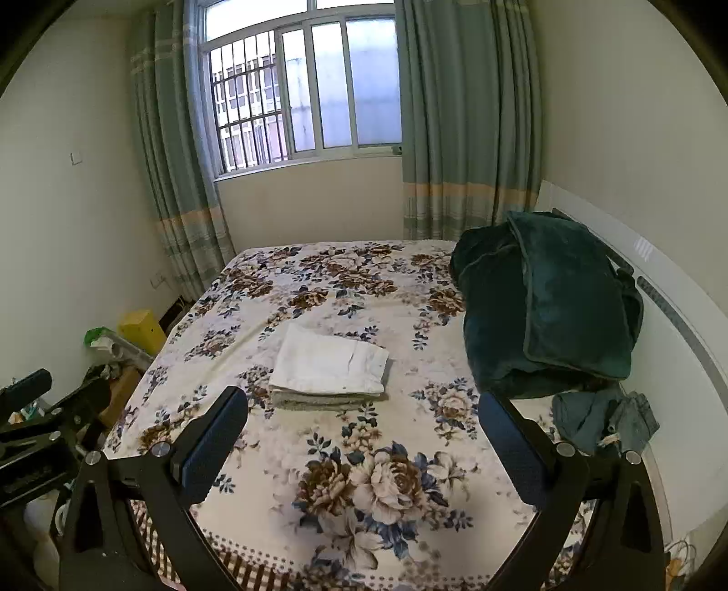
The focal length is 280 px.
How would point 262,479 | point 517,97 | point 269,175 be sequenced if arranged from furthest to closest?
point 269,175
point 517,97
point 262,479

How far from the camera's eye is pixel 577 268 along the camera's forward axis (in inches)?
24.81

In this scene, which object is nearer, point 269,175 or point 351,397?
point 351,397

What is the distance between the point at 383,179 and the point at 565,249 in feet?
3.859

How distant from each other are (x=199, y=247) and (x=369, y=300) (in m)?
1.459

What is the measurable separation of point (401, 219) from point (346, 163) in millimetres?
500

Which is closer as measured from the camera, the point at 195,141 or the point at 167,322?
the point at 195,141

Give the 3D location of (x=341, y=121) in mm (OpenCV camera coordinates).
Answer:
(-134, -1187, 1495)

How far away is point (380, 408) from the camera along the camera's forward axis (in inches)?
29.01

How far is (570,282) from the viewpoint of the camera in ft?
2.002

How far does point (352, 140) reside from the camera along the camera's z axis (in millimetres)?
1534

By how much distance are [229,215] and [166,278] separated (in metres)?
0.806

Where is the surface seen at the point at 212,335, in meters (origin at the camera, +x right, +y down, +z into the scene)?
(-0.608, 0.113, 1.012)

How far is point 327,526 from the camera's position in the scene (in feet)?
1.553

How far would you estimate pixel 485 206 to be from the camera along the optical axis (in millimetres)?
1522

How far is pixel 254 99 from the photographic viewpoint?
4.755 feet

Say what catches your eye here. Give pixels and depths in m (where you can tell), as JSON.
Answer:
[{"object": "dark green blanket", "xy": [546, 300], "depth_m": 0.620}, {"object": "small blue-green garment", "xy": [601, 423]}]

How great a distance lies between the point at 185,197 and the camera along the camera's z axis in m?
1.548
